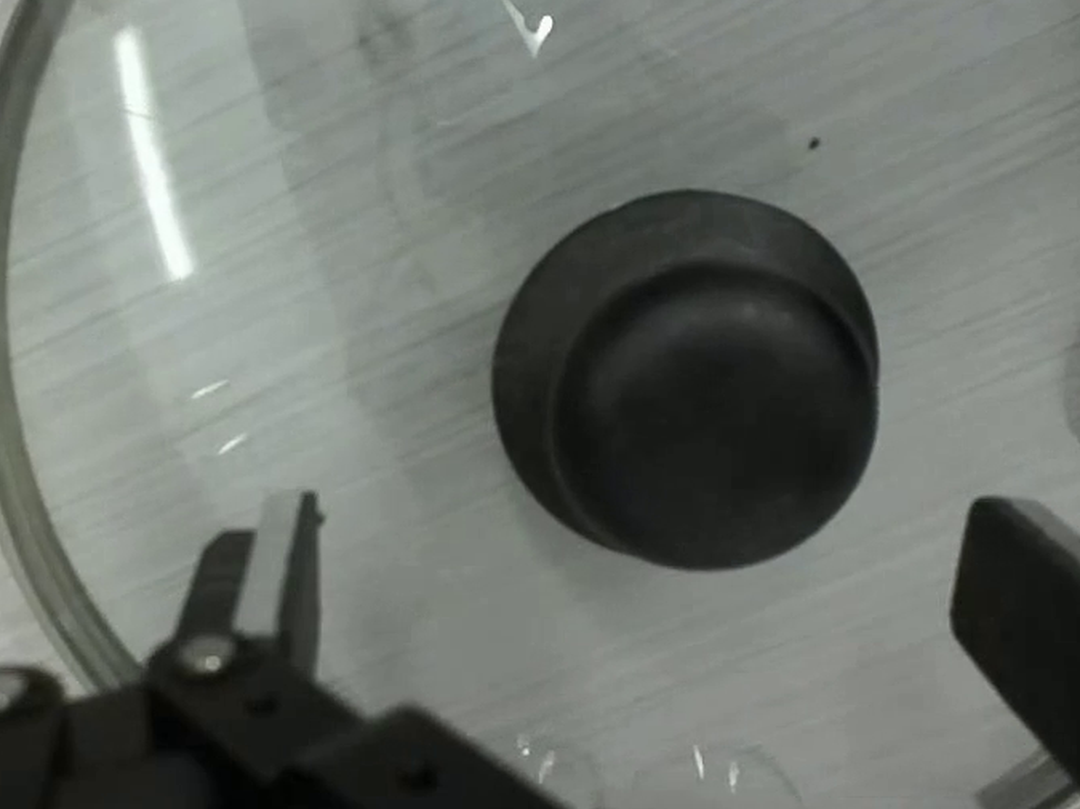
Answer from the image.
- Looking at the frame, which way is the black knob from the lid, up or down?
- down
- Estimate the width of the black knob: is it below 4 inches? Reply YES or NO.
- YES
